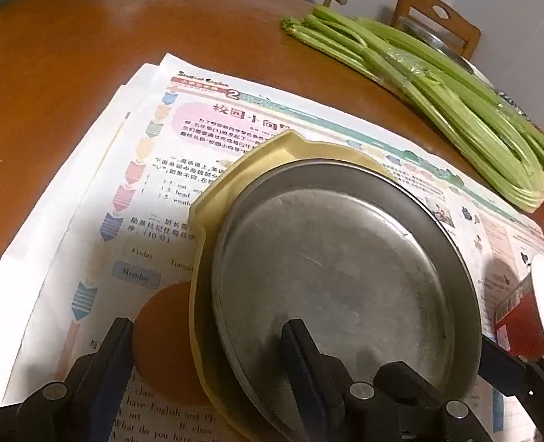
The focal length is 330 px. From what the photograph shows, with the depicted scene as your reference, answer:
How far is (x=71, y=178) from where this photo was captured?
156mm

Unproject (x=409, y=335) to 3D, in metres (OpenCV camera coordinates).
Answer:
(0.070, 0.054, 0.149)

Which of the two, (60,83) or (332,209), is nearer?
(332,209)

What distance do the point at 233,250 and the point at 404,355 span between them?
0.314 ft

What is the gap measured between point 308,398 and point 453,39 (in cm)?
148.5

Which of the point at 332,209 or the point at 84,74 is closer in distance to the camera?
the point at 332,209

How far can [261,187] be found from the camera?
141mm

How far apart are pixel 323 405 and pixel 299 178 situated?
0.105 m

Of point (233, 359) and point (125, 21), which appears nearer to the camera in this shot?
point (233, 359)

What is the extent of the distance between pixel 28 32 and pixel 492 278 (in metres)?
0.491

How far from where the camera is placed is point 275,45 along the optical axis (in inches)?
13.46

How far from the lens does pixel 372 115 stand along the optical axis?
319 millimetres

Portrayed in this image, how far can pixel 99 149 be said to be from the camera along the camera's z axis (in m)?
0.174

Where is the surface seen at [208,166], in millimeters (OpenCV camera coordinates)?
(-38, -33, 195)

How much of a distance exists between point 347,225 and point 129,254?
0.351 ft

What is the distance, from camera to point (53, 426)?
0.171 feet

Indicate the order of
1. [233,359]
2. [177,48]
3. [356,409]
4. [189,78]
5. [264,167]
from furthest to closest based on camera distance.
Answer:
1. [177,48]
2. [189,78]
3. [264,167]
4. [233,359]
5. [356,409]

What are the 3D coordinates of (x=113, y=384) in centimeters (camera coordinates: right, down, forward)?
(-4.4, 4.7, 8.0)

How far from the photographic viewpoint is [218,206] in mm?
126

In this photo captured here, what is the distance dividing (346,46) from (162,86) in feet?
0.838

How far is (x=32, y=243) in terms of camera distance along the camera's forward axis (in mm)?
127

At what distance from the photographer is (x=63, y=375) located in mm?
103

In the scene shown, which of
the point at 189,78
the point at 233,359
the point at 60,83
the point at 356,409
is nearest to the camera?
the point at 356,409
